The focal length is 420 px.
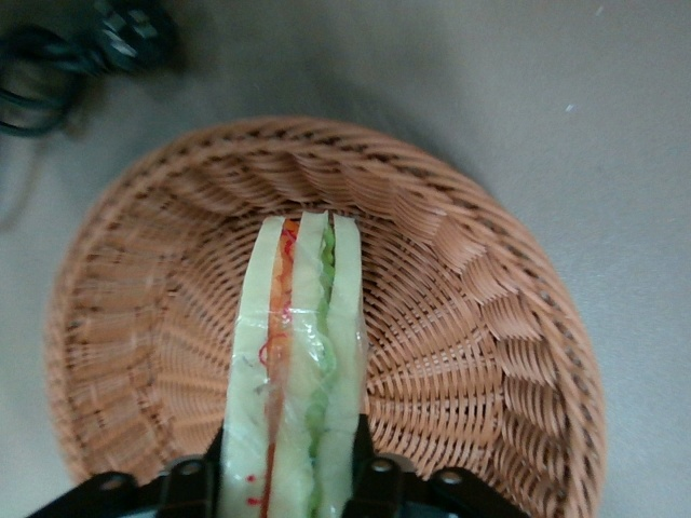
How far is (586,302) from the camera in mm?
213

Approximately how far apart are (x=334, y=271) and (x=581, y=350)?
106 millimetres

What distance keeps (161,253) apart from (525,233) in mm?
193

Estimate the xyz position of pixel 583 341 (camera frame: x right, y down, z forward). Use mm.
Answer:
(96, 32, 170)

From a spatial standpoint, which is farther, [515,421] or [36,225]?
[36,225]

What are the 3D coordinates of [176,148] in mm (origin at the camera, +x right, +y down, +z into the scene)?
(-80, -54, 194)

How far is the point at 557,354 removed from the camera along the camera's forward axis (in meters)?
0.176

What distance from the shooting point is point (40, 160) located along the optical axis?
0.280 meters

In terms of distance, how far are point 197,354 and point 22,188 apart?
173mm

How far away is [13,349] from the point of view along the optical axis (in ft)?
1.046

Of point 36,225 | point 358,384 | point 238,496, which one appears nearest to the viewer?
point 238,496

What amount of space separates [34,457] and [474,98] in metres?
0.415

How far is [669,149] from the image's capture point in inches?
7.59

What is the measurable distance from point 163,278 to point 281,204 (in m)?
0.088

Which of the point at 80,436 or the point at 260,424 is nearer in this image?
the point at 260,424

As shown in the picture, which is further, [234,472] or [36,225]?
[36,225]

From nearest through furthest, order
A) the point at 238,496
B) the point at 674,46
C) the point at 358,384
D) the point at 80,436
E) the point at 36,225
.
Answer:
the point at 238,496, the point at 358,384, the point at 674,46, the point at 80,436, the point at 36,225

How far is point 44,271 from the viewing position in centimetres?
29.7

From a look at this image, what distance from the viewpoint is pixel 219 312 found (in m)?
0.252

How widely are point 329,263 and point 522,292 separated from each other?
0.084 m

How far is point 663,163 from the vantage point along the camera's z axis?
0.194m

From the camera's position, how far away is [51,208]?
0.285m

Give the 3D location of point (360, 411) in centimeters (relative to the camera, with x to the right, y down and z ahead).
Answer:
(0.4, 5.0, 14.0)
